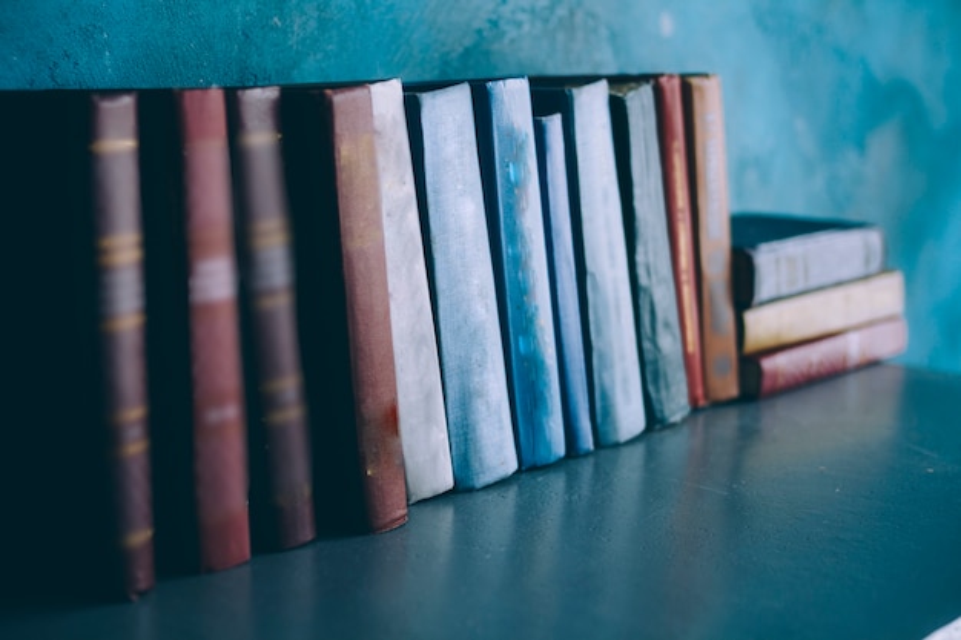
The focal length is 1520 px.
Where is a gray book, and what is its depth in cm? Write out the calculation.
Location: (410, 304)
Edge pixels: (386, 83), (432, 494)
Size in the image = √((432 − 386)² + (494 − 83)²) = 414 px
Real size ≈ 19.8 cm
Depth = focal length × real size ÷ size in the image = 1520 × 19.8 ÷ 414 = 72.7 cm
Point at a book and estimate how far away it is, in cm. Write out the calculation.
Location: (270, 327)
Edge pixels: (257, 88), (284, 548)
Size in the image = √((284 − 257)² + (548 − 88)²) = 461 px
Real size ≈ 20.7 cm
Depth = focal length × real size ÷ size in the image = 1520 × 20.7 ÷ 461 = 68.3 cm
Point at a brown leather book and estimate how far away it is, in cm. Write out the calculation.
Location: (122, 327)
Edge pixels: (112, 97), (135, 594)
Size in the image = √((135 − 112)² + (594 − 97)²) = 498 px
Real size ≈ 21.1 cm
Depth = focal length × real size ÷ size in the image = 1520 × 21.1 ÷ 498 = 64.4 cm
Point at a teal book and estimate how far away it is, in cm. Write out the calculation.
Location: (462, 286)
Edge pixels: (438, 89), (484, 485)
Size in the image = √((484 − 438)² + (485 − 89)²) = 399 px
Real size ≈ 19.5 cm
Depth = focal length × real size ÷ size in the image = 1520 × 19.5 ÷ 399 = 74.3 cm
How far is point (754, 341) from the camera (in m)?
0.899
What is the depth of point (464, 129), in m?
0.739
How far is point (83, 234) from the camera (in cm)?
63.8
